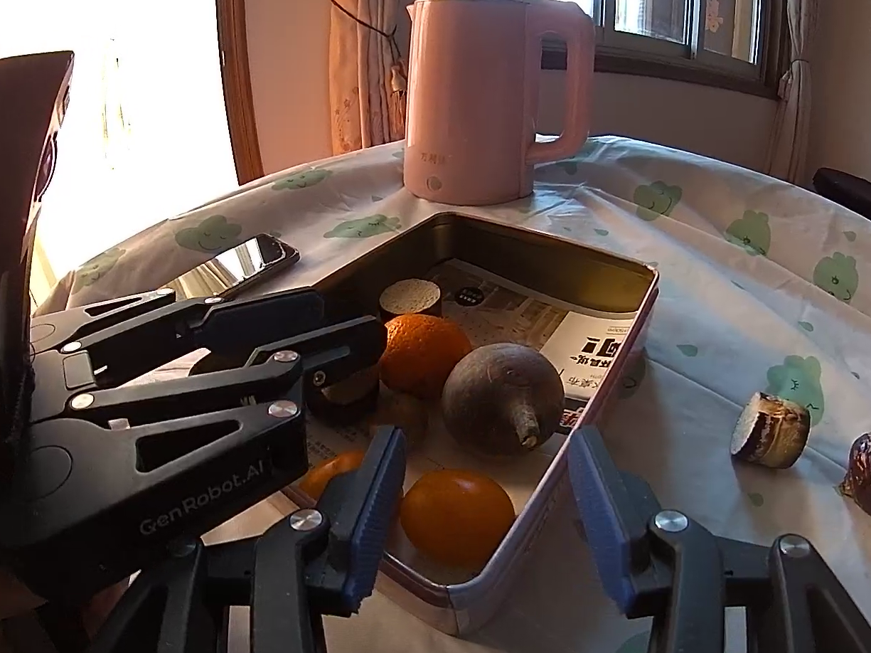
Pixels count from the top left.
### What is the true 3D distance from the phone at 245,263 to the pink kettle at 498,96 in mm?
264 millimetres

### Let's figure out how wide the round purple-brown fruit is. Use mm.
46 millimetres

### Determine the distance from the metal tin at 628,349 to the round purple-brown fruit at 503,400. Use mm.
63 millimetres

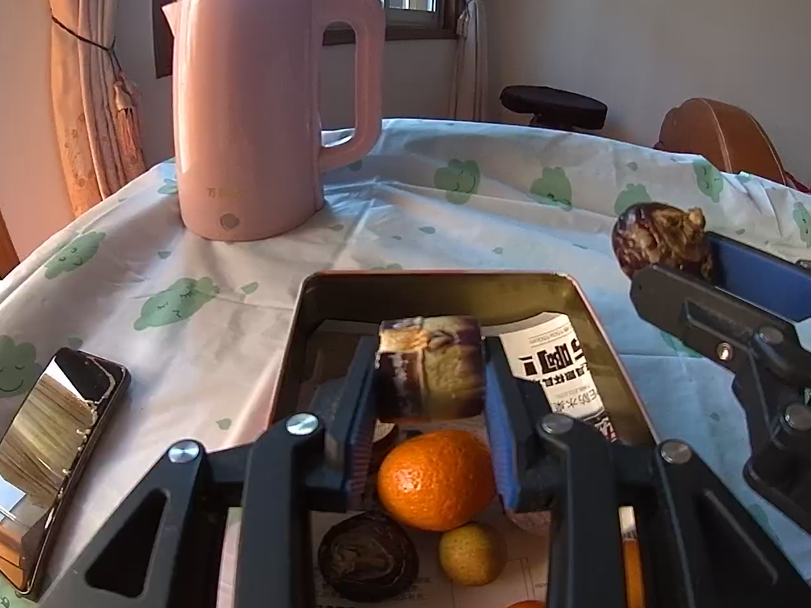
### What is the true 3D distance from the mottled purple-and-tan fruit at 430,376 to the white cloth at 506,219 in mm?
264 millimetres

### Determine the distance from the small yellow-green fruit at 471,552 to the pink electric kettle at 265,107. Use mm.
305 millimetres

